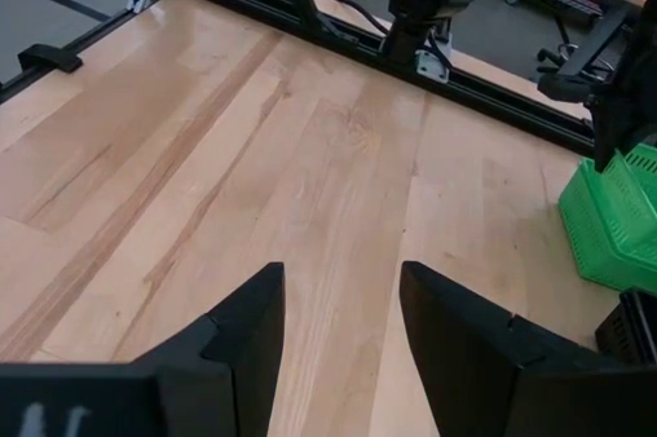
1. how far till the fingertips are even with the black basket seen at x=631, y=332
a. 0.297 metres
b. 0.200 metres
b
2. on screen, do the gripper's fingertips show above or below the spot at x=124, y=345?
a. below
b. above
b
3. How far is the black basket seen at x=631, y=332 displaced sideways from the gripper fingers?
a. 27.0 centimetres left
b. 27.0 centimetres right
b
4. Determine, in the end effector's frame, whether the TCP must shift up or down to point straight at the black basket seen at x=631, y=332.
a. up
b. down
b
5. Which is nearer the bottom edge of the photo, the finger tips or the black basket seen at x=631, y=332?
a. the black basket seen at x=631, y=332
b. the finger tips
a
